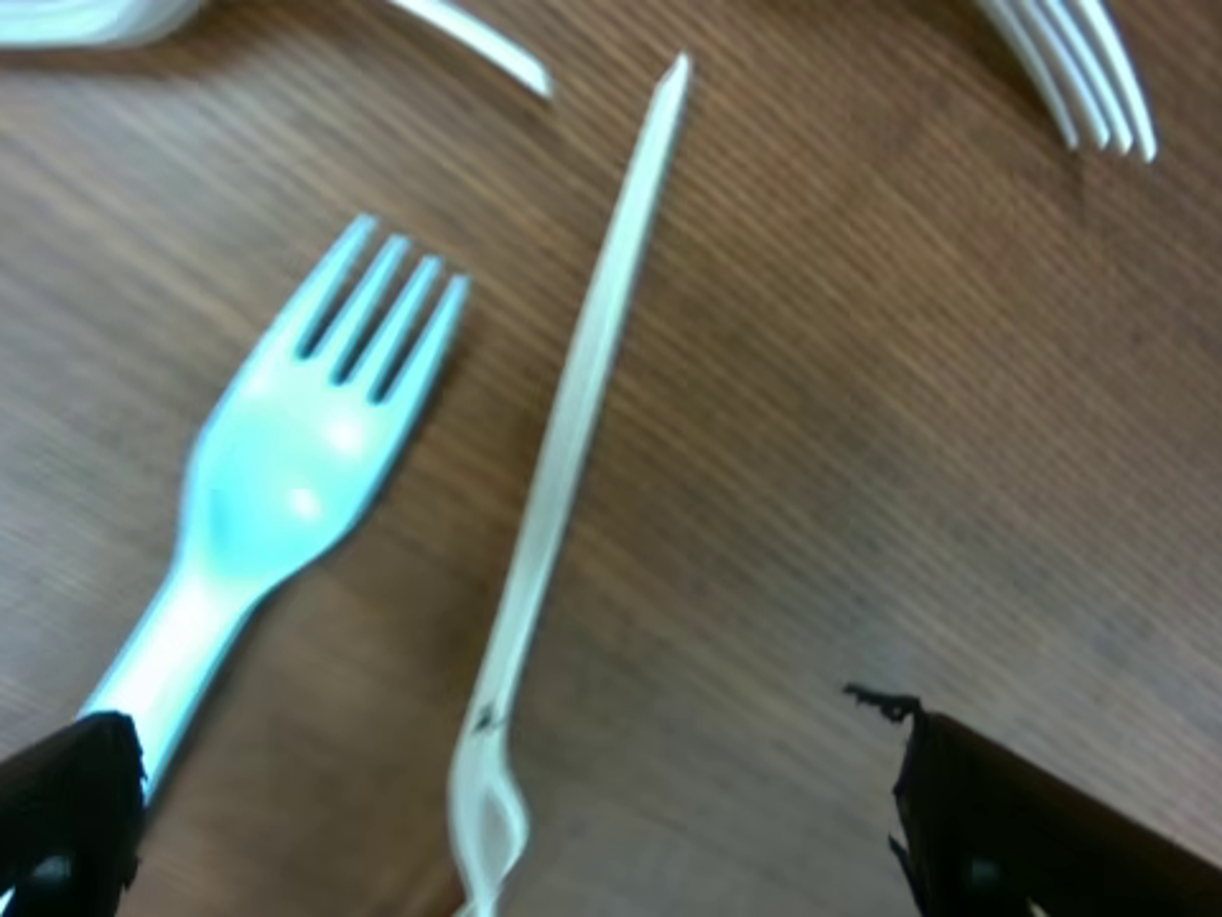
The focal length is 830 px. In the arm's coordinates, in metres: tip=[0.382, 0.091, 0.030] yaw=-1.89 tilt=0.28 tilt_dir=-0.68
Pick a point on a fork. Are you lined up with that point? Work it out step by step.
Fork: at (1098, 110)
Where the gripper would land: (494, 614)
Offset right in the picture ≈ 0.095 m
Offset up in the picture ≈ 0.082 m
Picture right, in the arm's axes = (cos(yaw), sin(yaw)) = (cos(-1.89), sin(-1.89)) = (-0.314, -0.949)
Picture up, in the arm's axes = (-sin(yaw), cos(yaw)) = (0.949, -0.314)
Move = offset right × picture right + offset up × picture up = 0.095 × (-0.314, -0.949) + 0.082 × (0.949, -0.314) = (0.048, -0.116) m
Goal = tip + move = (0.382, 0.091) + (0.048, -0.116) = (0.430, -0.025) m
Distance to move = √(0.048² + (-0.116)²) = 0.126 m
Lined up (within 0.02 m)? 0.126 ≥ 0.02, so no
